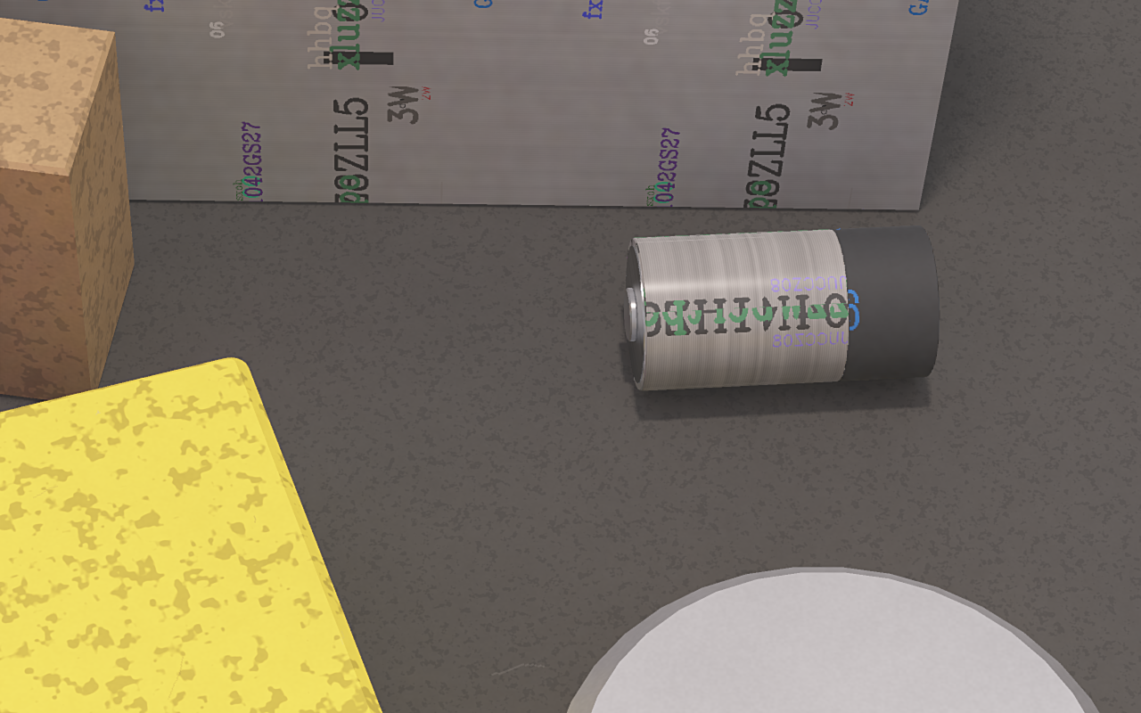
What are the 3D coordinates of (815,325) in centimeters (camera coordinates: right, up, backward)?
(4.1, 0.5, -53.1)

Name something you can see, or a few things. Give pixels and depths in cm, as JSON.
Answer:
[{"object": "battery", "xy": [781, 307], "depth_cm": 53.0}]

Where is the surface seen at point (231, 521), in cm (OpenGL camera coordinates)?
(-5.1, -2.5, -47.8)

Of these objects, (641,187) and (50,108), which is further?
(641,187)

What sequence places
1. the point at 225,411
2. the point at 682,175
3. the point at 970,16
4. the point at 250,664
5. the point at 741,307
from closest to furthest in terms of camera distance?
the point at 250,664 < the point at 225,411 < the point at 741,307 < the point at 682,175 < the point at 970,16

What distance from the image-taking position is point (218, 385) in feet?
1.624

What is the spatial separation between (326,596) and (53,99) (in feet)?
0.313

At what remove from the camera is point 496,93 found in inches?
21.70

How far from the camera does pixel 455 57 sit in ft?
1.786

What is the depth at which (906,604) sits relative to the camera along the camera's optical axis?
1.563ft

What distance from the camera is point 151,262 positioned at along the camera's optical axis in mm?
561

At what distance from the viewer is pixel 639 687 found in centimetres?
46.4

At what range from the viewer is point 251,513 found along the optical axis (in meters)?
0.479

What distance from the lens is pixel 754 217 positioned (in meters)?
0.574

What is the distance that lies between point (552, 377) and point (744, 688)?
0.098m

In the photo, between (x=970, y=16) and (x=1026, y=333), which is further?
(x=970, y=16)

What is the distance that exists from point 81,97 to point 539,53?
8.3 cm
